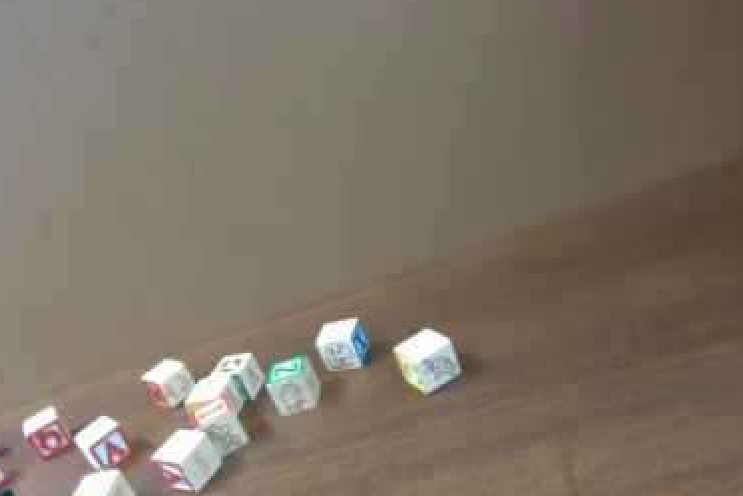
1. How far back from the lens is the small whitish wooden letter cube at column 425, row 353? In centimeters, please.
44.4 centimeters
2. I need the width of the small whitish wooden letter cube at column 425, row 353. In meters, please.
0.040 meters
